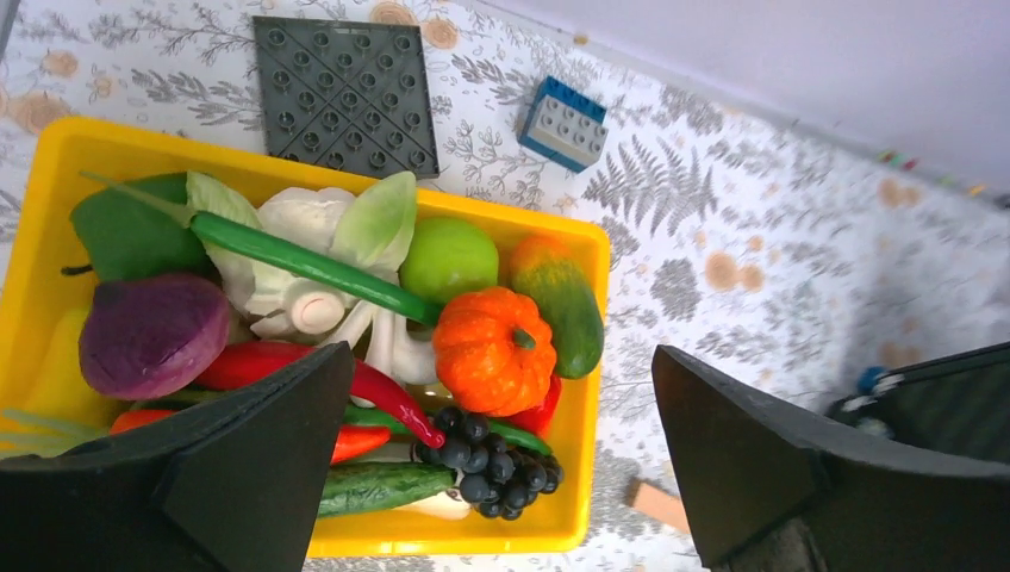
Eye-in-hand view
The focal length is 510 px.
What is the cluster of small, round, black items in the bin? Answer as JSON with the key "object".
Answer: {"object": "grapes"}
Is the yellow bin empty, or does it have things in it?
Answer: The yellow bin is filled with things.
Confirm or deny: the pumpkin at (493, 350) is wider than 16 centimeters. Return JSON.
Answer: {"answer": false}
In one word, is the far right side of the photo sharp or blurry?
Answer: Blurry
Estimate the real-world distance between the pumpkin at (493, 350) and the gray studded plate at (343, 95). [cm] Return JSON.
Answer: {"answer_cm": 24.4}
